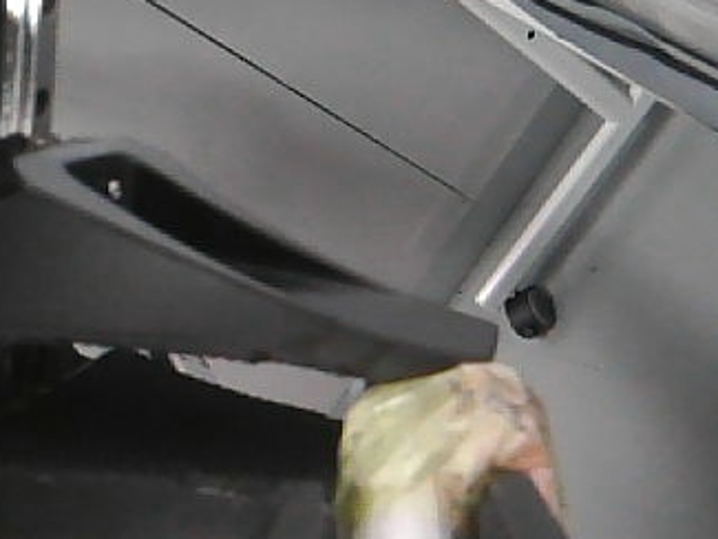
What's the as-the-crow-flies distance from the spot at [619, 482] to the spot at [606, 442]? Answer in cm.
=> 4.9
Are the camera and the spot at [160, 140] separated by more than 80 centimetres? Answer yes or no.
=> Yes
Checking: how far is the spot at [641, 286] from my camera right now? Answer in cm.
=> 125.8
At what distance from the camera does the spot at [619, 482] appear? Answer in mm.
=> 1196
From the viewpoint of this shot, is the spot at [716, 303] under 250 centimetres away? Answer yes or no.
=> Yes
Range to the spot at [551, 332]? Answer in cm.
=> 132.5
